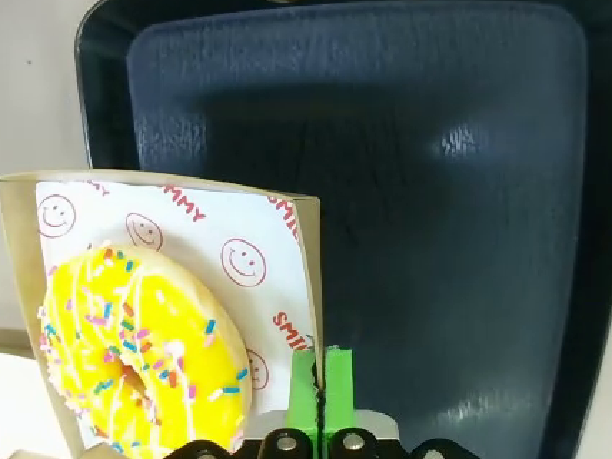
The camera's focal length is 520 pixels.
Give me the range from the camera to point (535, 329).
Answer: 286 mm.
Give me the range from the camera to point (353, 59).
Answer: 254 mm.
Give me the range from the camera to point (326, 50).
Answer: 255 mm.
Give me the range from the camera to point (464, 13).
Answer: 237 mm.
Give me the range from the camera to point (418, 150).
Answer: 264 mm.
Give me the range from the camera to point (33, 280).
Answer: 188 mm.
